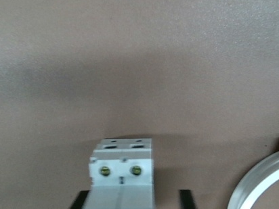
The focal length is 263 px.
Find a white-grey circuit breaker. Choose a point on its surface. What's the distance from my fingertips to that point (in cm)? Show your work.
Where the fingertips would meet: at (135, 202), depth ≈ 16.4 cm
White-grey circuit breaker: at (120, 204), depth ≈ 13.7 cm
Forward = object depth - fingertip depth = 13.7 - 16.4 = -2.7 cm
Right of the fingertips ≈ -0.7 cm
Down from the fingertips ≈ -0.9 cm
Total distance = √(forward² + right² + down²) = √((-2.7)² + (-0.7)² + (-0.9)²) = 2.9 cm
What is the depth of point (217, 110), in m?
0.18
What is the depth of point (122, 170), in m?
0.15
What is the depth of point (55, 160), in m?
0.20
